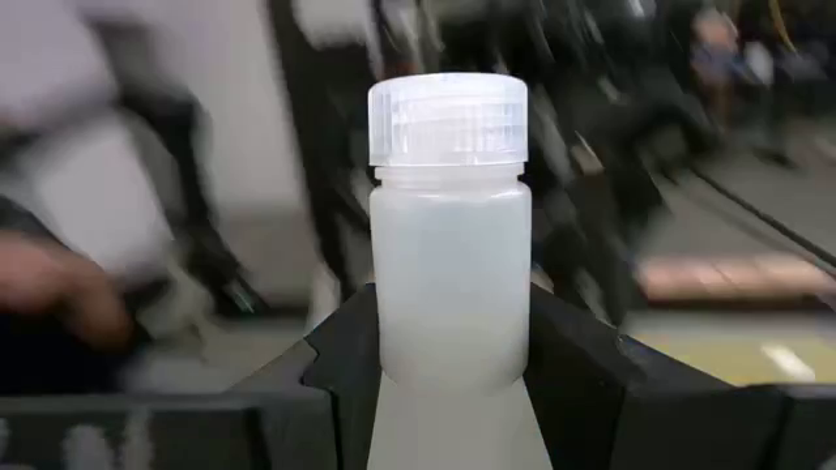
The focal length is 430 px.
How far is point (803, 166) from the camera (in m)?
3.113
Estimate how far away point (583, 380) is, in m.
0.069
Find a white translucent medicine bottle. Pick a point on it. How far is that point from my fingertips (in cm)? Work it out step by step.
Where the fingertips would meet: at (457, 305), depth ≈ 10.9 cm
White translucent medicine bottle: at (448, 118), depth ≈ 7.5 cm
Ahead = object depth - fingertip depth = 7.5 - 10.9 = -3.4 cm
Right of the fingertips ≈ -0.5 cm
Down from the fingertips ≈ -3.9 cm
Distance = √(ahead² + right² + down²) = √((-3.4)² + (-0.5)² + (-3.9)²) = 5.2 cm
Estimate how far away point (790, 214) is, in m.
2.454
